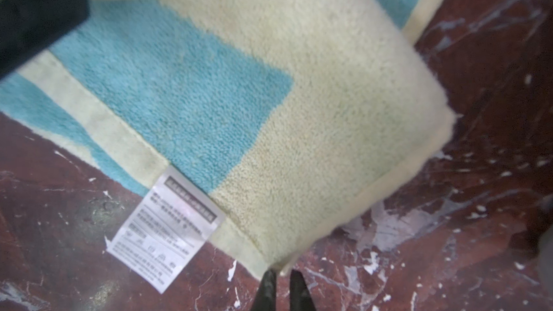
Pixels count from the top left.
In the wrist view, how should the gripper be shifted to sit in line with the towel seen at (256, 77)?
1) left: 7 mm, down: 76 mm
2) left: 7 mm, up: 76 mm
2
How far to the side of the end effector does the white care label seen at (176, 218) lie?
1) left: 42 mm
2) right: 42 mm
1
Along the tool's pointing axis, how far past the tip is the towel seen at (256, 77)?
18 mm
In the approach direction, what's the distance between the fingertips and the white care label seen at (176, 218)?
9 mm
